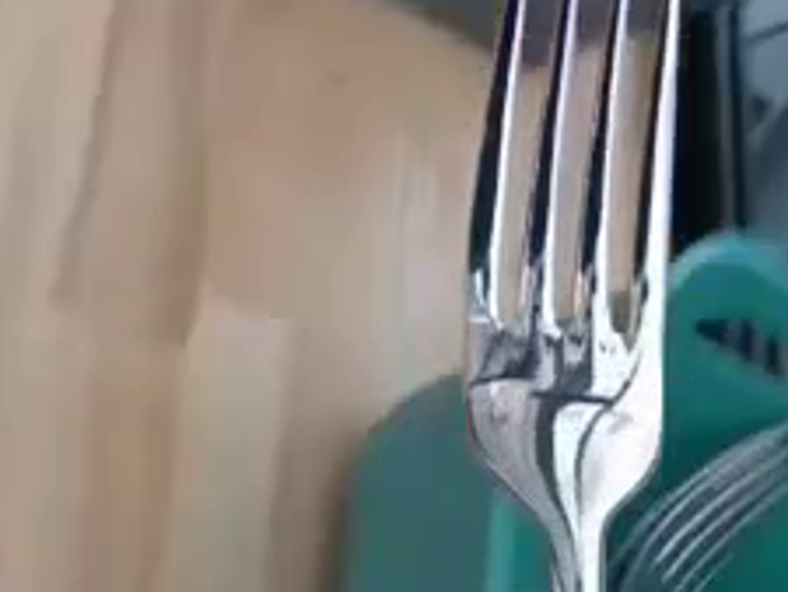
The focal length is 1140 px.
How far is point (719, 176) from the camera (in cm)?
33.5
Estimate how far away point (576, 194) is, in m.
0.120
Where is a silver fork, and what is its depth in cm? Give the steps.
Location: (569, 327)
Edge pixels: (466, 292), (662, 300)
Size in the image = √((662 - 466)² + (300 - 292)²) = 196 px
True size ≈ 2.1 cm
Depth = focal length × true size / size in the image = 1140 × 2.1 / 196 = 12.2 cm
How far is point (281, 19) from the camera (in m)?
0.239
